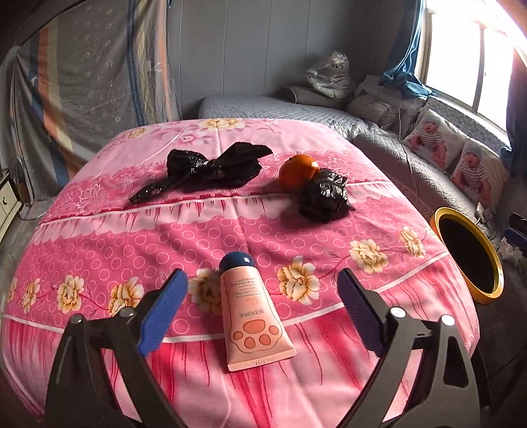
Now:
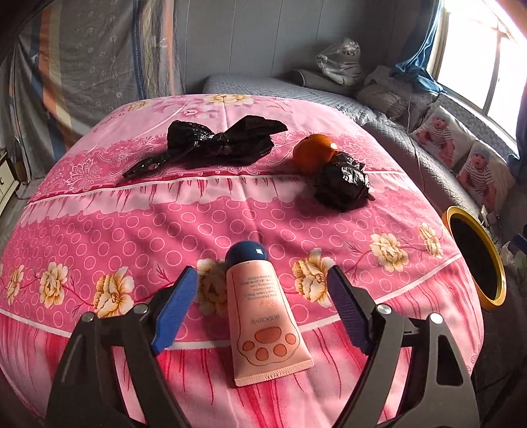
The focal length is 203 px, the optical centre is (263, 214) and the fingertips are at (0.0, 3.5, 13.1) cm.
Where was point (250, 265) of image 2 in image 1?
[238, 270]
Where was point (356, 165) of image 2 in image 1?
[338, 179]
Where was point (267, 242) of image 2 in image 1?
[255, 253]
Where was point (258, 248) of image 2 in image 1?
[245, 256]
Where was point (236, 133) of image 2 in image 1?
[227, 159]
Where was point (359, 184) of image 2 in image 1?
[337, 197]
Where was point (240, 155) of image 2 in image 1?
[232, 179]
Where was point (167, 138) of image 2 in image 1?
[166, 166]
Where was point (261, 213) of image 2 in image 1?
[250, 228]
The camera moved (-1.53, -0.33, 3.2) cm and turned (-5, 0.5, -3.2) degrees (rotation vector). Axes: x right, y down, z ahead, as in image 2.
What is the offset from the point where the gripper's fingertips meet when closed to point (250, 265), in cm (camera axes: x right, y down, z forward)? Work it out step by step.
In image 1: (238, 270)
Lens distortion: small
Corrected for the turn = (238, 270) rotated by (5, -0.5, 3.2) degrees = (234, 250)
Disparity in x = 234 − 250 = -16 px
Pixels from centre = 234 − 263 = -29 px
Depth = (focal length × move right − pixels from centre × move ahead) ÷ disparity = (203 × (-1.53) − (-29) × 3.2) ÷ (-16) = (-310.59 − (-92.8)) ÷ (-16) = -217.79 ÷ (-16) = 13.6 cm
Right of the camera = (x − centre x) × depth ÷ focal length = (250 − 263) × 13.6 ÷ 203 = -0.9 cm
Down from the camera = (y − centre y) × depth ÷ focal length = (265 − 214) × 13.6 ÷ 203 = 3.4 cm
Offset = (right, down, depth) − fingertips = (-0.9, 3.4, 13.6) − (0.0, 3.5, 13.1) = (-0.9, -0.1, 0.5) cm
Is that point where the fingertips would close? maybe
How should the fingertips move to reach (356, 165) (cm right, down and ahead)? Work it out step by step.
In image 1: (338, 179)
Lens distortion: too large to triangulate
Depth by eye ≈ 27.2 cm
Right of the camera ≈ 13.7 cm
Down from the camera ≈ -7.2 cm
Offset = (right, down, depth) − fingertips = (13.7, -7.2, 27.2) − (0.0, 3.5, 13.1) = (13.7, -10.7, 14.1) cm
Is that point where the fingertips would close? no
